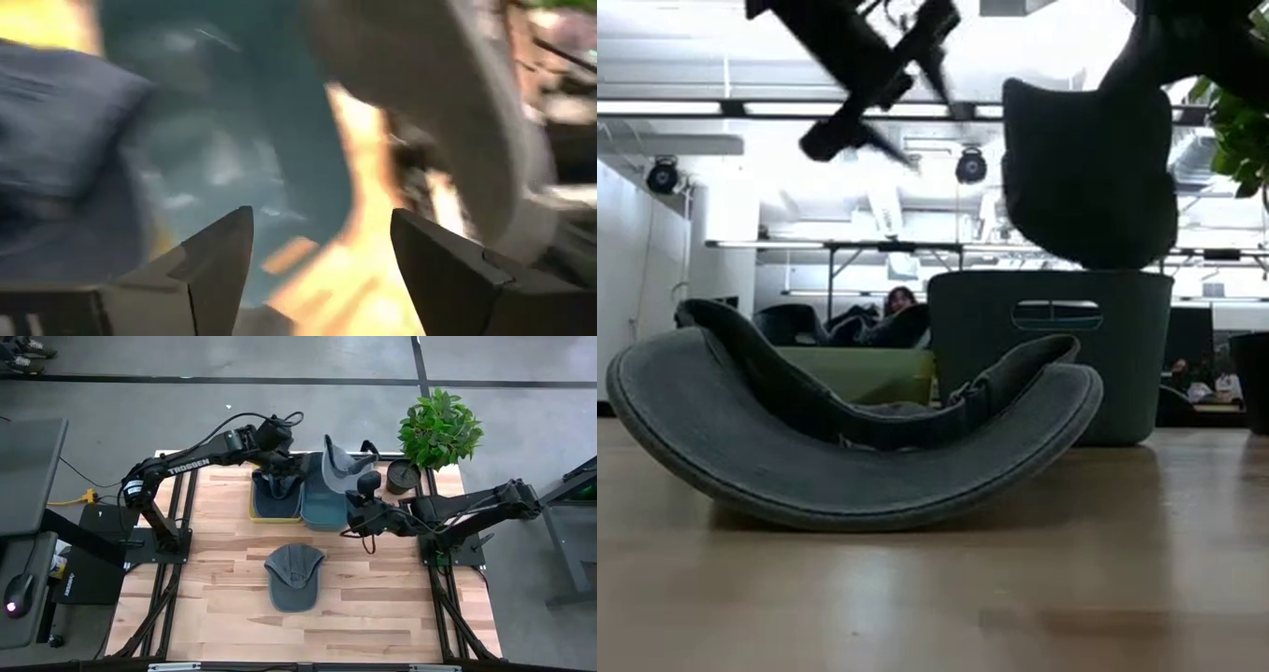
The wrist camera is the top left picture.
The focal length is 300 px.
(1) Question for the scene: gripper goes 40cm ahead in its facing direction — is the teal bin near x=234, y=140 still beyond it? Answer yes or no.
Solution: No
(2) Where's the teal bin near x=234, y=140 relative to the claw, left or right?
Solution: Left
